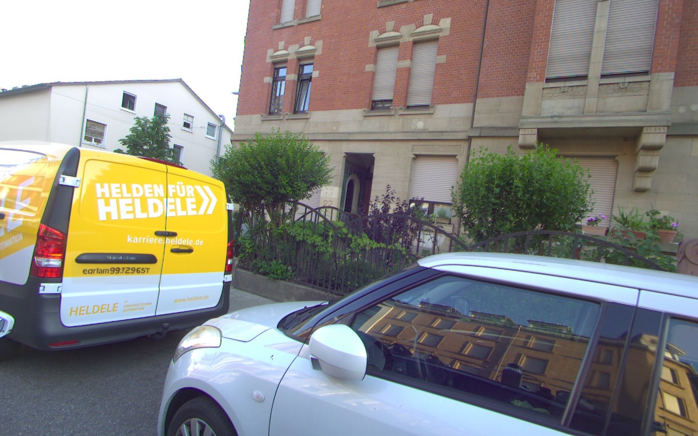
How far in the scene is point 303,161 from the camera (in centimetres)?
615

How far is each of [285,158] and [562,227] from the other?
167 inches

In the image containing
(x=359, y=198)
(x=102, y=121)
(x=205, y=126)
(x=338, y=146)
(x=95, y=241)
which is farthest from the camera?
(x=205, y=126)

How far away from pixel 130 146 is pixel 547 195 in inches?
1071

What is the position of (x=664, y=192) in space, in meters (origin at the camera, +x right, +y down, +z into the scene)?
(7.05, -0.76, 8.07)

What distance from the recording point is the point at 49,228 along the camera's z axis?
259 cm

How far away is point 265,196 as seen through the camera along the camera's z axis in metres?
6.23

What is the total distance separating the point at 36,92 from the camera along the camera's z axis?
25.9 metres

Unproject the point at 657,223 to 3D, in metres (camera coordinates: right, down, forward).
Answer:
(5.77, -0.08, 6.75)

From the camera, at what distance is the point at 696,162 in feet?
25.7

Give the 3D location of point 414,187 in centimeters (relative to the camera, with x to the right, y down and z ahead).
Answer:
(209, -126, 1162)

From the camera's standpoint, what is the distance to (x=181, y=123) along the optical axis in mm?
32814

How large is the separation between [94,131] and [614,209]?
32407mm

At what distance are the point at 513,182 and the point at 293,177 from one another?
330 cm

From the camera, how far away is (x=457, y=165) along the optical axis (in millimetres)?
10954

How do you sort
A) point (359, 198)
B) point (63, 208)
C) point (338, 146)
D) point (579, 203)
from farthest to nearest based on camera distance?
point (359, 198) → point (338, 146) → point (579, 203) → point (63, 208)

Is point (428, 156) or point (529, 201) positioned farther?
point (428, 156)

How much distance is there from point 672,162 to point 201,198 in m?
9.81

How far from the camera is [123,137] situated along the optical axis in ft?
94.3

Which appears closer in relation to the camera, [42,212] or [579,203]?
[42,212]

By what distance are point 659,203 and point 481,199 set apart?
644cm

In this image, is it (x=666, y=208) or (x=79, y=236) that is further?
(x=666, y=208)

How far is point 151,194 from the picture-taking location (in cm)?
323
